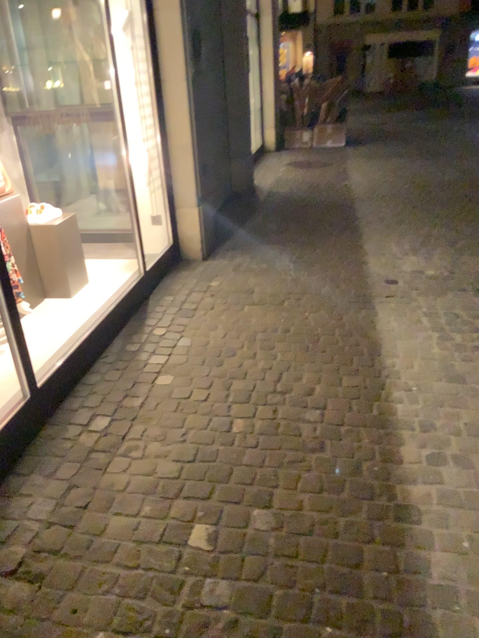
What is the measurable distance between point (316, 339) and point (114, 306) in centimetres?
123

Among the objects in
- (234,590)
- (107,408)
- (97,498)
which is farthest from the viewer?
(107,408)

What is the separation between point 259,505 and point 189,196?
2.74 meters

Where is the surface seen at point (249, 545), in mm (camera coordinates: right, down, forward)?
(35, 747, 1685)

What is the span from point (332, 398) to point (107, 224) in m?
3.06

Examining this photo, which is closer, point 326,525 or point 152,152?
point 326,525

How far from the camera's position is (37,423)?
7.38ft

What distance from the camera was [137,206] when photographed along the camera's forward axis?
3.46 m

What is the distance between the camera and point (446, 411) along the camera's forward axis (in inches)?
90.5

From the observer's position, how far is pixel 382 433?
2.17 metres

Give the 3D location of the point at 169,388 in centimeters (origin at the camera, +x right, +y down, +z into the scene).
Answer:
(-33, 37, 253)

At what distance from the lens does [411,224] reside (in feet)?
15.7

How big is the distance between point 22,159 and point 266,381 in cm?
308

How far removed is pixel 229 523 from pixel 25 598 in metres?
0.65

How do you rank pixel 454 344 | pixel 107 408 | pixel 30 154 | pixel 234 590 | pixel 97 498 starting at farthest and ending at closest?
pixel 30 154
pixel 454 344
pixel 107 408
pixel 97 498
pixel 234 590

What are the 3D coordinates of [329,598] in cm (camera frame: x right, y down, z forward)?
(26, 82, 150)

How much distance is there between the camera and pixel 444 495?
1846 millimetres

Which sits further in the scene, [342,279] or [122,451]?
[342,279]

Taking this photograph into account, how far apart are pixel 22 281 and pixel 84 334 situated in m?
0.64

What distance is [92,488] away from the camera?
194 cm

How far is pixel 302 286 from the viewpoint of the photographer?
11.9 feet

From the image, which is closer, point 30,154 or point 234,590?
point 234,590

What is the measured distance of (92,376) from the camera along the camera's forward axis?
2631 millimetres
